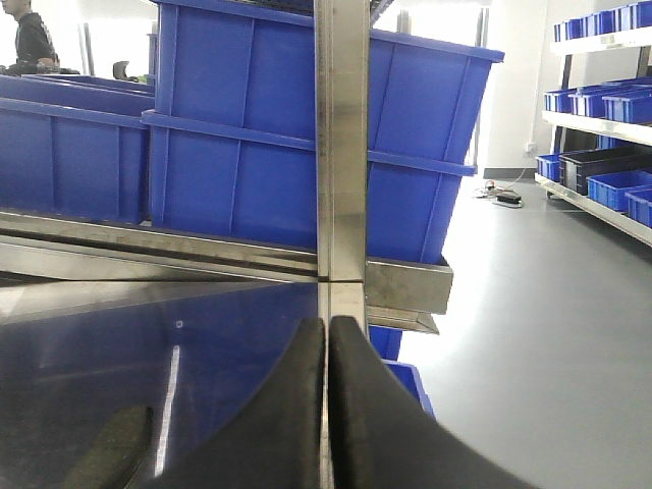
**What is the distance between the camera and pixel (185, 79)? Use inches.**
27.1 in.

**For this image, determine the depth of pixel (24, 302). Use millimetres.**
600 mm.

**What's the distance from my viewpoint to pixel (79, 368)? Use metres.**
0.462 m.

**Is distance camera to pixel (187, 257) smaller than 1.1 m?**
Yep.

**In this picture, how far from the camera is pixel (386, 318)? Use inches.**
29.3 in.

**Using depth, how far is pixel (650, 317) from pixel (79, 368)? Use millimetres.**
2614 mm.

